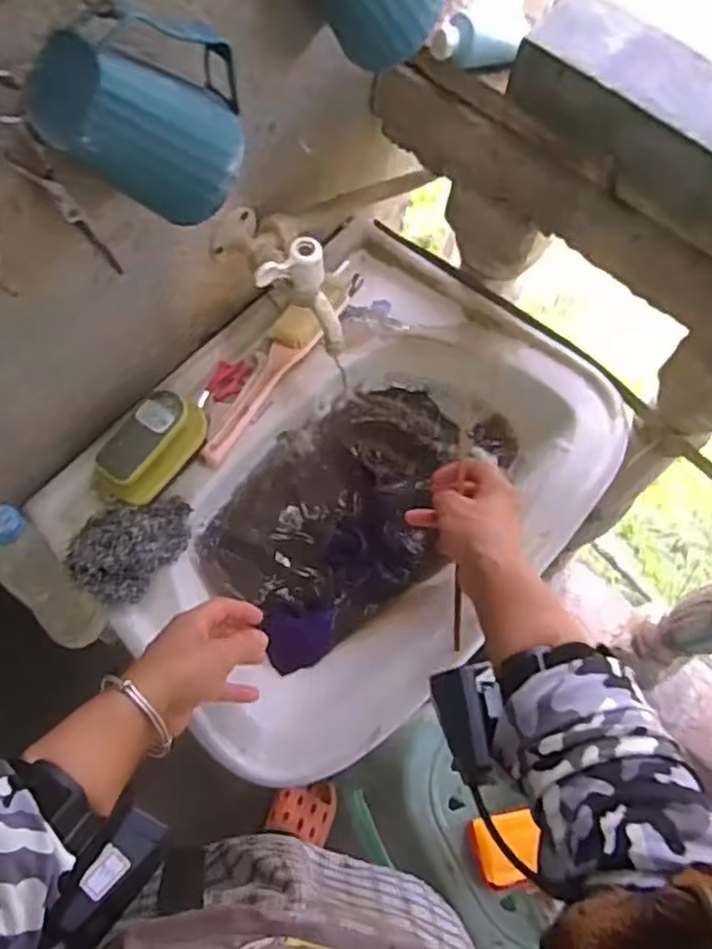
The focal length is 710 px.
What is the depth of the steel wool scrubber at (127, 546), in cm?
60.8
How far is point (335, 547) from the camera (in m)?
0.665
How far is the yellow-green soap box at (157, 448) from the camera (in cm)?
61.9
